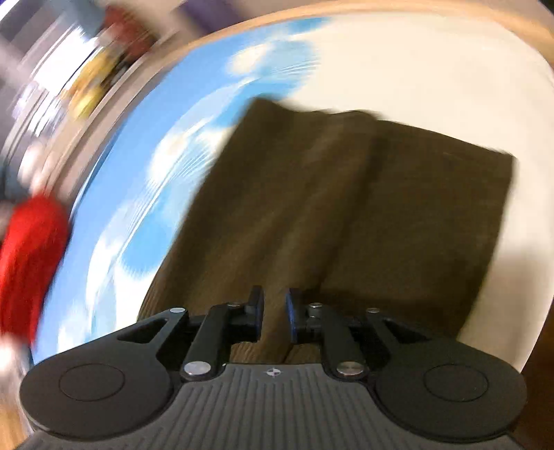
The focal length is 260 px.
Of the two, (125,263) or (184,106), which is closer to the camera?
(125,263)

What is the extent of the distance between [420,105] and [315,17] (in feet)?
1.207

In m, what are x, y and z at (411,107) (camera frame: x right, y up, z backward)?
(0.152, 0.142, -0.240)

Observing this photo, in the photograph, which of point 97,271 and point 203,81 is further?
point 203,81

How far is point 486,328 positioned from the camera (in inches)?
5.42

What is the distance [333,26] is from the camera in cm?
37.5

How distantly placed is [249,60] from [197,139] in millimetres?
237

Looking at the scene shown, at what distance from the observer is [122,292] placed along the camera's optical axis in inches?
15.15

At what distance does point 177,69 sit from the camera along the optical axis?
79.0 centimetres

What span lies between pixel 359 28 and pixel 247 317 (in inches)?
19.34

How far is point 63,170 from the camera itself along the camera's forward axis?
0.932 m

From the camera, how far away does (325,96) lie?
316 mm

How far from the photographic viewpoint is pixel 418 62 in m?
0.254

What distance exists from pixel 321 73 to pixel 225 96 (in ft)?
0.700

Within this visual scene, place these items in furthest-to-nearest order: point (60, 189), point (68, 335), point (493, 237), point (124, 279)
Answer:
point (60, 189)
point (68, 335)
point (124, 279)
point (493, 237)

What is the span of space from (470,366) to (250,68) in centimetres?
58.0

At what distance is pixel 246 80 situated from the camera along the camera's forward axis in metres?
0.450

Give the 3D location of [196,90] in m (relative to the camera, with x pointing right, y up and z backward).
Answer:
(-0.203, 0.360, -0.564)

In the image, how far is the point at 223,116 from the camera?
1.416ft

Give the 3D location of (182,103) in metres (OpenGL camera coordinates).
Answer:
(-0.242, 0.332, -0.575)

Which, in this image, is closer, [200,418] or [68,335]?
[200,418]

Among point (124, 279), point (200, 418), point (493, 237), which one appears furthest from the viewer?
point (124, 279)

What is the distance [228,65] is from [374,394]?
0.674m
